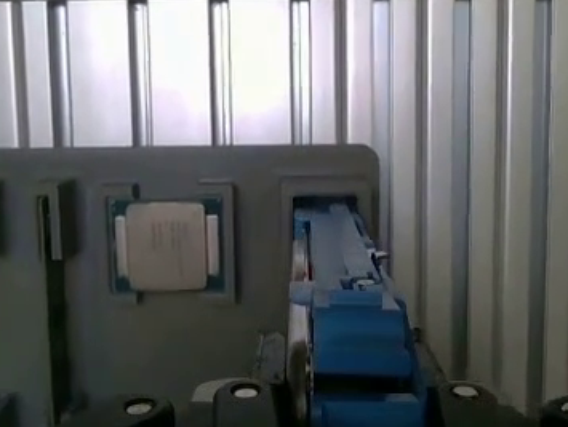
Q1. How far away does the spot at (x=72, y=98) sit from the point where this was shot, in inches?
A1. Its depth is about 12.2 in.

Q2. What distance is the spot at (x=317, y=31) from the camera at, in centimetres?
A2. Maybe 30.3 cm.

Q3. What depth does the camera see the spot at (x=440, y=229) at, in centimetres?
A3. Looks like 31.9 cm.

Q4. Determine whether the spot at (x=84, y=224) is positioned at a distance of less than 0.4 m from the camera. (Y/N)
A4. Y

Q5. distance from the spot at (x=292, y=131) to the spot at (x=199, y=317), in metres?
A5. My estimate is 0.103 m.

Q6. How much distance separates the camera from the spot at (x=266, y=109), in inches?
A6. 12.2 in or so.

